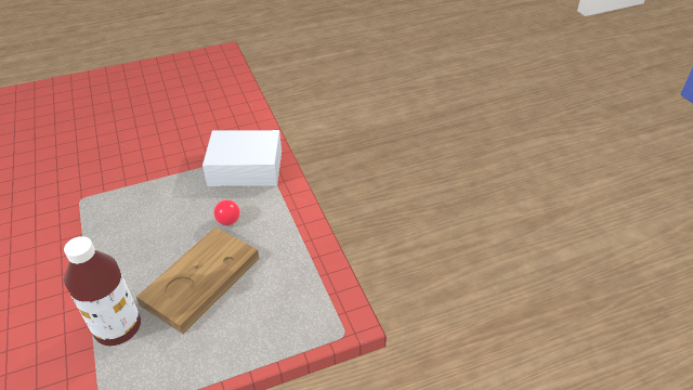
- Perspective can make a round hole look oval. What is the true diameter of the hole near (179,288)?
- 40 millimeters
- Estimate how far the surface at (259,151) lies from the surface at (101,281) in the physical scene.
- 359 millimeters
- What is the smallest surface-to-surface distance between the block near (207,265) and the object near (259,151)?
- 111 millimeters
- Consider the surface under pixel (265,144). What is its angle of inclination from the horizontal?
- 0 deg
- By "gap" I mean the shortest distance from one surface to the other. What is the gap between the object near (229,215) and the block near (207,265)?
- 12 millimeters
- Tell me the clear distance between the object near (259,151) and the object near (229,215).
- 61 millimeters
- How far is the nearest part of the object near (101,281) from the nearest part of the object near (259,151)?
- 250 millimeters
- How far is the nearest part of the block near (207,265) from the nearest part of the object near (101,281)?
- 8 millimeters
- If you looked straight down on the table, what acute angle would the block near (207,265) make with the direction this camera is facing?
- 35 deg
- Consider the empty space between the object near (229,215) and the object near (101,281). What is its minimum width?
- 174 millimeters
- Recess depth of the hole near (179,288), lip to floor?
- 4 millimeters
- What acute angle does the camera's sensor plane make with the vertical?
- 44 deg
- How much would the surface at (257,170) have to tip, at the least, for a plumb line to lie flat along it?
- 1 deg
